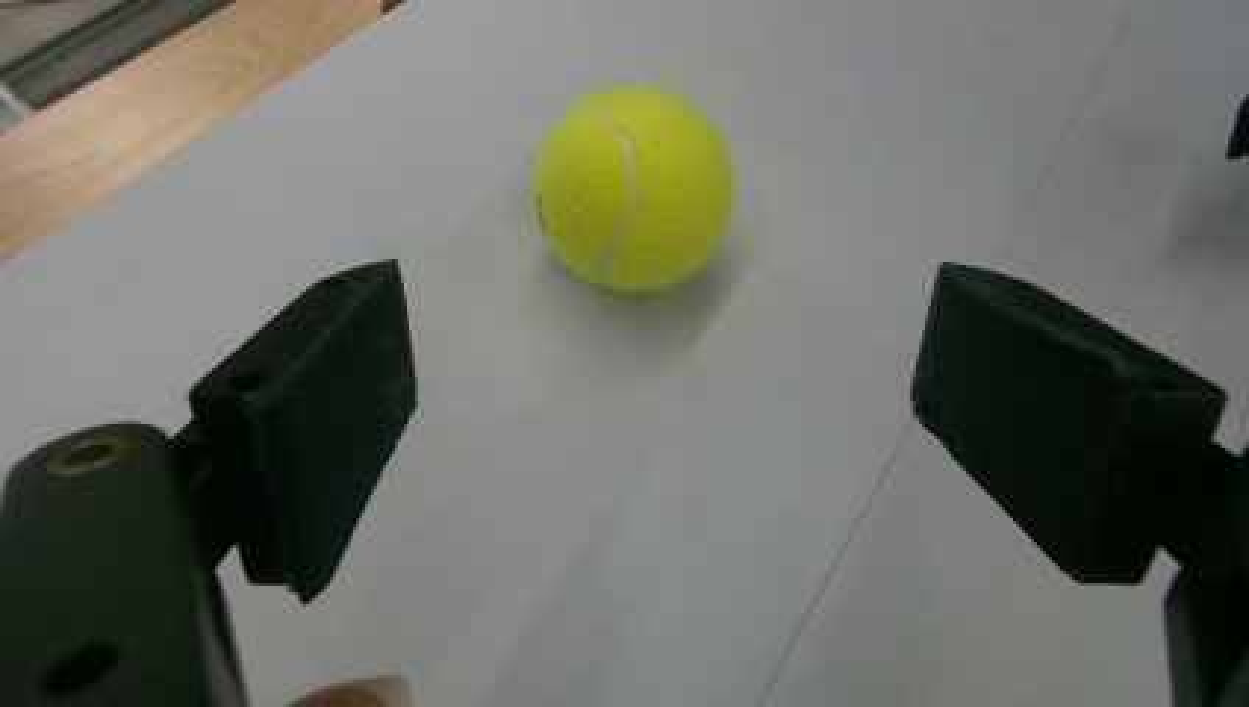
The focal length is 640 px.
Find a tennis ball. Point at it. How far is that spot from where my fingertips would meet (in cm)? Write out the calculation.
Where the fingertips would meet: pixel (652, 325), depth ≈ 10.8 cm
Tennis ball: pixel (634, 166), depth ≈ 18.7 cm
Ahead = object depth − fingertip depth = 18.7 − 10.8 = 7.9 cm
Right of the fingertips ≈ -0.2 cm
Down from the fingertips ≈ -5.0 cm
Distance = √(ahead² + right² + down²) = √(7.9² + (-0.2)² + (-5.0)²) = 9.4 cm
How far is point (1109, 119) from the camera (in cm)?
29.2
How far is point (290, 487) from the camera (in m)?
0.071
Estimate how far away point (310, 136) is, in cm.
27.4
